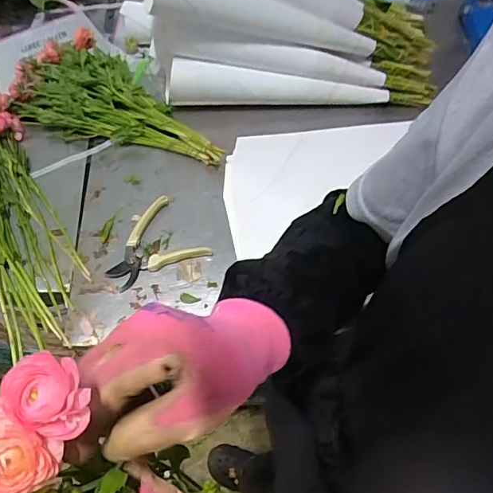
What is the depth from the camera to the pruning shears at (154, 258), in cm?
70.3
